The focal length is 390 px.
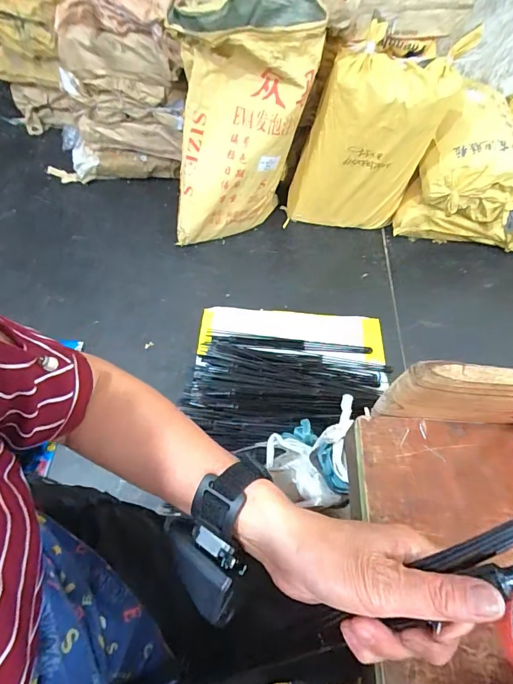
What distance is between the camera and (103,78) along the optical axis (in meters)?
1.39

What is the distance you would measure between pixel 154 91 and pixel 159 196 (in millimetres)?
375

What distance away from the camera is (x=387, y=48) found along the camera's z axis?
3.749 feet

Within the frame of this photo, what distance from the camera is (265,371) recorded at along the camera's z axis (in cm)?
112.7

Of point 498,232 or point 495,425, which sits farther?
point 498,232

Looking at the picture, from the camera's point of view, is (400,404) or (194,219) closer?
(400,404)

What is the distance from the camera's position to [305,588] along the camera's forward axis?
0.24 metres

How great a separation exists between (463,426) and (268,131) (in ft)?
3.85

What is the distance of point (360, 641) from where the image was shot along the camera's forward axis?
239 mm

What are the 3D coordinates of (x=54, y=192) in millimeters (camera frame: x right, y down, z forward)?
(-872, -647, 1688)

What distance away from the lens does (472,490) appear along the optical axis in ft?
1.07

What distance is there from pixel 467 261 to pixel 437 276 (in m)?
0.16

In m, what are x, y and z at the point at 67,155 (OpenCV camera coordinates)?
(-0.852, -0.841, 1.754)

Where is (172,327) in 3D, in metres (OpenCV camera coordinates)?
(-0.302, -0.056, 1.418)

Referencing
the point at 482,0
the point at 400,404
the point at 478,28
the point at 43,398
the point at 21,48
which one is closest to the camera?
the point at 43,398

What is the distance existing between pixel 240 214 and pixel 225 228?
0.09m

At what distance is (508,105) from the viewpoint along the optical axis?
1.50m

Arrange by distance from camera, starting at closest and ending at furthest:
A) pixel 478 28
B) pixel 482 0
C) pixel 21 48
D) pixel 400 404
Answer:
1. pixel 400 404
2. pixel 478 28
3. pixel 482 0
4. pixel 21 48

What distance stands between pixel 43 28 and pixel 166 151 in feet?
2.11

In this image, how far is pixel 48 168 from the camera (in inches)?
67.26

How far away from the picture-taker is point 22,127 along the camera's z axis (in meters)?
1.87

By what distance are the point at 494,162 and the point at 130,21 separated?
126.1cm
